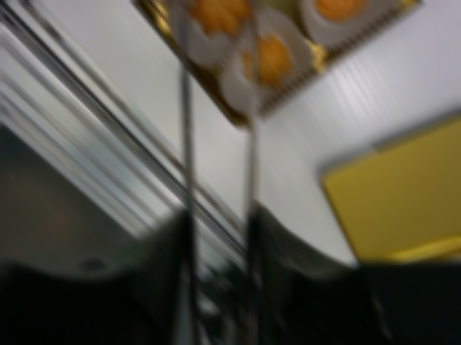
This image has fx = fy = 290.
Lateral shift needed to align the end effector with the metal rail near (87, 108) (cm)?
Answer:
14.3 centimetres to the left.
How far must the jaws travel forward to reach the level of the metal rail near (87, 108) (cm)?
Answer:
Roughly 16.0 centimetres.
